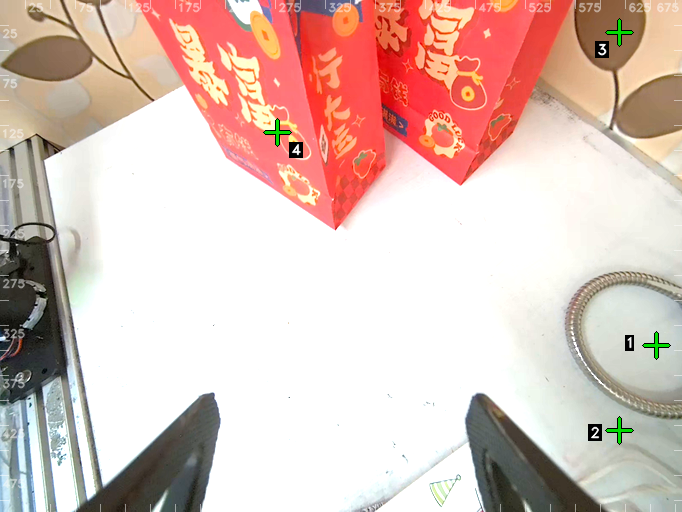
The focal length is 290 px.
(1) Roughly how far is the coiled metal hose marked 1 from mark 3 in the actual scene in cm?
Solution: Roughly 31.7 cm.
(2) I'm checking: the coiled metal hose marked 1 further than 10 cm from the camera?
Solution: Yes.
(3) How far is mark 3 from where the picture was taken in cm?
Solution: Roughly 31.6 cm.
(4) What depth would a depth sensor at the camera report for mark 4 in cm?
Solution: Roughly 27.9 cm.
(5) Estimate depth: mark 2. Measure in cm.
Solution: Roughly 25.4 cm.
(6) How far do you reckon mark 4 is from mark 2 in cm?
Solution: Roughly 40.1 cm.
